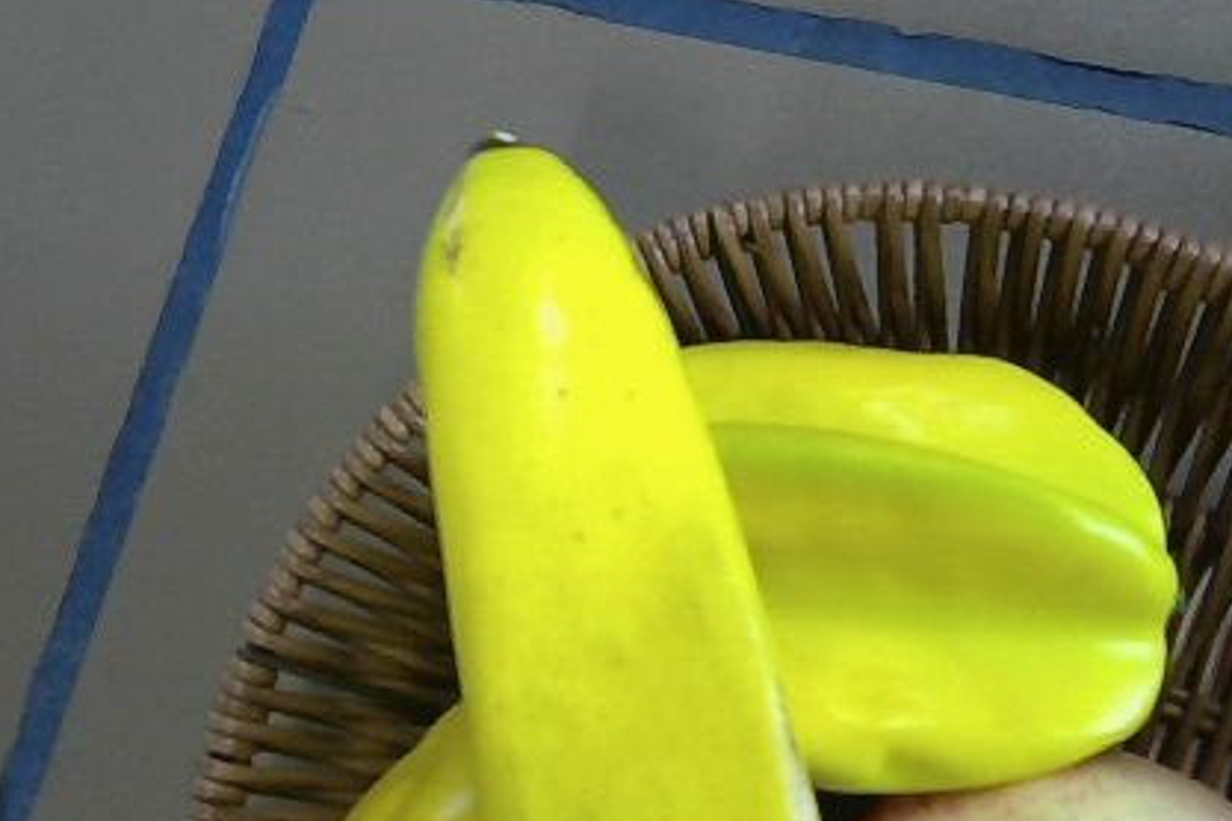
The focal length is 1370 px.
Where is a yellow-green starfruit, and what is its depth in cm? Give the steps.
Location: (935, 541)
Opposite edges: (898, 353), (1021, 776)
Span in pixels = sqrt((1021 - 898)^2 + (776 - 353)^2) = 441 px
Real span ≈ 6.4 cm
Distance = focal length * real span / span in pixels = 1370 * 6.4 / 441 = 19.9 cm
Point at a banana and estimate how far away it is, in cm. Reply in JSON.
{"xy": [607, 600], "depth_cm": 15.3}
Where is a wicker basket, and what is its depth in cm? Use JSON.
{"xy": [964, 261], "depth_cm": 23.1}
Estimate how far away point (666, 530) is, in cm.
15.5
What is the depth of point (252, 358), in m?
0.292
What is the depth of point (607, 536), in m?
0.155
